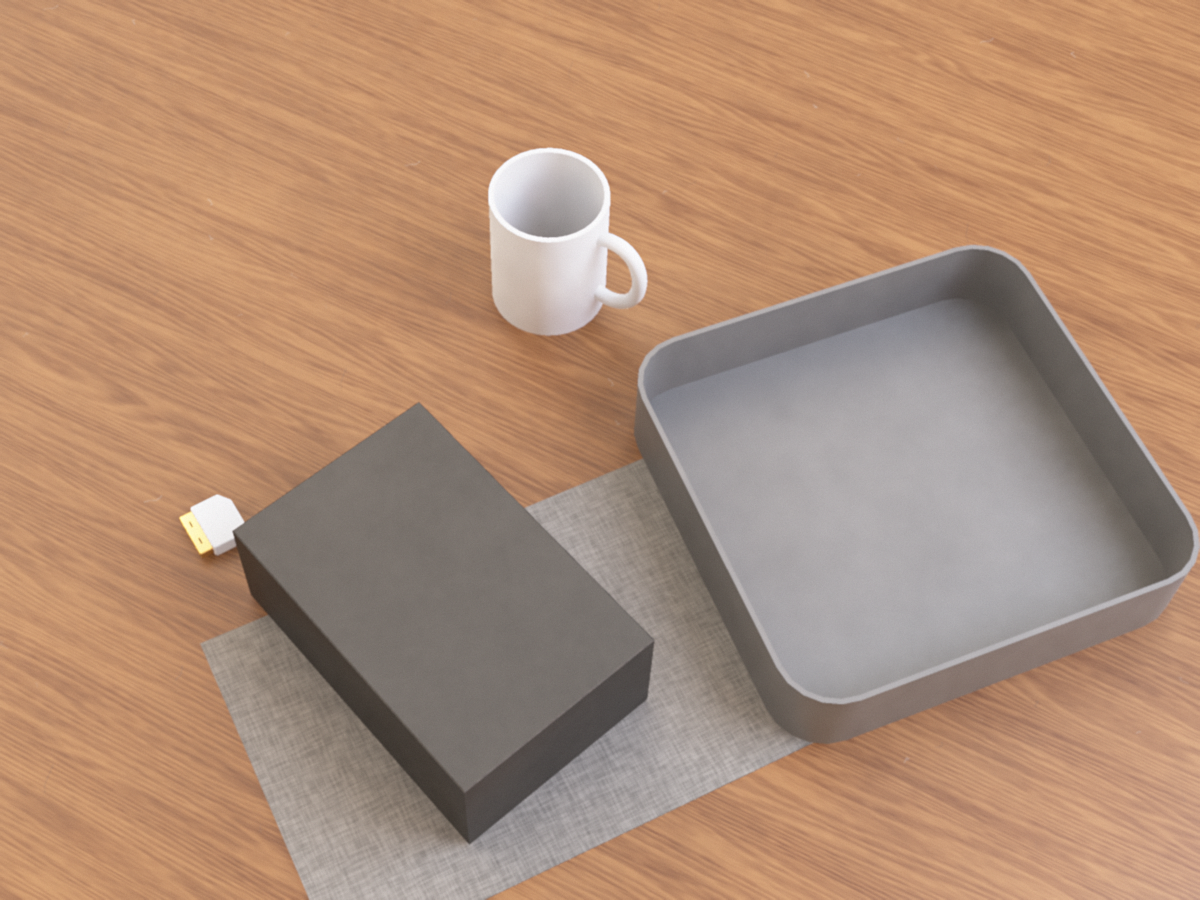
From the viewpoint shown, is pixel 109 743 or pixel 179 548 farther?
pixel 179 548

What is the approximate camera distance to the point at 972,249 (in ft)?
4.036

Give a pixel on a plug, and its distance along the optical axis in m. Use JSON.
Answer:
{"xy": [212, 525], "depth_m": 1.153}

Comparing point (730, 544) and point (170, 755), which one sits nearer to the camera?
point (170, 755)

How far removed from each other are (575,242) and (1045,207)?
0.384 meters

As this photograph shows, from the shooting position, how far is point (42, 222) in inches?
51.03

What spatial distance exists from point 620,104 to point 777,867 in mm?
609

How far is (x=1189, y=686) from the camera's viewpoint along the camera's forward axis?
1.125 metres

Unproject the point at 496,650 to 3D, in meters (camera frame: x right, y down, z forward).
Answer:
(-0.060, 0.116, 1.030)

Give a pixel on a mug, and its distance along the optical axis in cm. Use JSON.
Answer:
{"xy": [554, 267], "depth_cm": 119.0}

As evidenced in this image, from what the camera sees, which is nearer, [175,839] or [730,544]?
[175,839]

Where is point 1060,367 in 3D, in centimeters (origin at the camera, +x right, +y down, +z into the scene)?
(31.3, -5.6, 121.4)

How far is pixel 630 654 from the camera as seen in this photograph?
3.384 ft

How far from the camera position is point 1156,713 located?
111.5cm

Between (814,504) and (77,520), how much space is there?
1.586 ft

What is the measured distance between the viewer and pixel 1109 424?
1.175 metres

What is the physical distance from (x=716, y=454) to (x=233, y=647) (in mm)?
341

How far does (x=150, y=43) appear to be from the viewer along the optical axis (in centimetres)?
139.3

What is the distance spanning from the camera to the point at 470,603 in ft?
3.431
